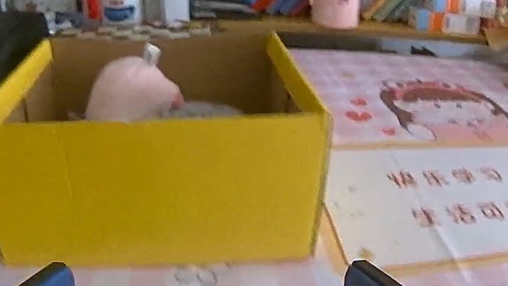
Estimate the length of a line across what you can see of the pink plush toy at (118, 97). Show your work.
Real span ~ 7.8 cm
Edge pixels: (85, 114), (164, 75)
Apparent span = sqrt((164 - 85)**2 + (114 - 75)**2) = 88 px
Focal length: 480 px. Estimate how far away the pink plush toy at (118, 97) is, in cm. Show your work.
Distance from the camera = focal length * real span / apparent span = 480 * 7.8 / 88 = 42.5 cm
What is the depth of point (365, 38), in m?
0.903
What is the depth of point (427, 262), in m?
0.336
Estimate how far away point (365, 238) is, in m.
0.365
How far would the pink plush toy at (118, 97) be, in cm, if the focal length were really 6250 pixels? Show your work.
Distance from the camera = focal length * real span / apparent span = 6250 * 7.8 / 88 = 554.0 cm
